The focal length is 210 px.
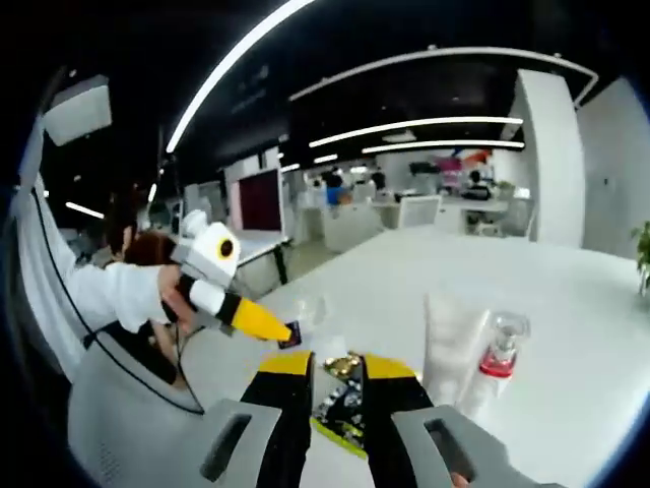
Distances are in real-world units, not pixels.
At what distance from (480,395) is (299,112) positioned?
14.376 ft

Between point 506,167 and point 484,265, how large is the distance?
4465 mm

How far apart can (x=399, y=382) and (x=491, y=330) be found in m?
0.131

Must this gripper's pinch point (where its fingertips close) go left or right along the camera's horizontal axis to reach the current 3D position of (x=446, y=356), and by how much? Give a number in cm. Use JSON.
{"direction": "right", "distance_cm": 8.9}

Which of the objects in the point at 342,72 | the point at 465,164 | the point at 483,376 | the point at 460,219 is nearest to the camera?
the point at 483,376

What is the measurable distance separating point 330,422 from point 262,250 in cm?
52.4

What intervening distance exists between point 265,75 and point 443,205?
88.09 inches

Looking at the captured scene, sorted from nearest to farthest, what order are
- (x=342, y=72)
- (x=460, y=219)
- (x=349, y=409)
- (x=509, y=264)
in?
(x=349, y=409) → (x=509, y=264) → (x=460, y=219) → (x=342, y=72)

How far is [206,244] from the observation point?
0.683ft

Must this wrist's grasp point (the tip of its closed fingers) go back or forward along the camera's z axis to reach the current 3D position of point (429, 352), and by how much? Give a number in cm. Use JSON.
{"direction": "forward", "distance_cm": 5.3}

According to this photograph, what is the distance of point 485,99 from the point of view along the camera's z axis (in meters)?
2.468

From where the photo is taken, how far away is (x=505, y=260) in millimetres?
618

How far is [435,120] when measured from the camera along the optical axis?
3.377m

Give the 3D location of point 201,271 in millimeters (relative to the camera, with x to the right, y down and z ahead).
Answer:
(-150, 19, 202)

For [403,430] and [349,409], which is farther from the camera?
[349,409]

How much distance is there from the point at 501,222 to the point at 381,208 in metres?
1.528

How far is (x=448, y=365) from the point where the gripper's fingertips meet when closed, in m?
0.112

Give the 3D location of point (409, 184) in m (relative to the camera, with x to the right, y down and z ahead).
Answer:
(1.492, -1.461, 4.188)

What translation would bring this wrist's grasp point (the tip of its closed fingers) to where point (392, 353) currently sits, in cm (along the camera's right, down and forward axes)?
(8.3, 11.8, 21.5)

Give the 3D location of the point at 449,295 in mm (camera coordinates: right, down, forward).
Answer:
(282, 104, 492)

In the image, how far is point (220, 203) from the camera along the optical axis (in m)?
3.768

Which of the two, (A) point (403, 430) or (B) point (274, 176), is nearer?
(A) point (403, 430)

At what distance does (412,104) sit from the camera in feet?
10.035

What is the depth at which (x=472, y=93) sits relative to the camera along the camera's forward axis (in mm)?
2427

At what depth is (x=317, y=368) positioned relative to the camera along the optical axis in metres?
0.330

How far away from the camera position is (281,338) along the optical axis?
0.545 ft

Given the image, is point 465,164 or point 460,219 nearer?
point 460,219
